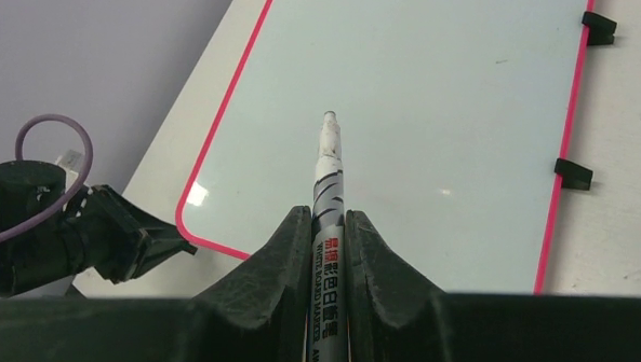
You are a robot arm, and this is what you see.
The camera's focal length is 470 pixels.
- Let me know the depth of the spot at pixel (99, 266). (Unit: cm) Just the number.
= 51.7
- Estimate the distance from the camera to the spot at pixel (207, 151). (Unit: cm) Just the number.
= 41.1
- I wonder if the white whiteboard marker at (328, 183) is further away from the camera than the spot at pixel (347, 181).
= no
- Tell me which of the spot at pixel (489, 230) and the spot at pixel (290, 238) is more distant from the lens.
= spot at pixel (489, 230)
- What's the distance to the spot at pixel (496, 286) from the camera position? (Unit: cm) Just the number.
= 36.3
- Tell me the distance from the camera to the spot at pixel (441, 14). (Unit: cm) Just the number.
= 43.3
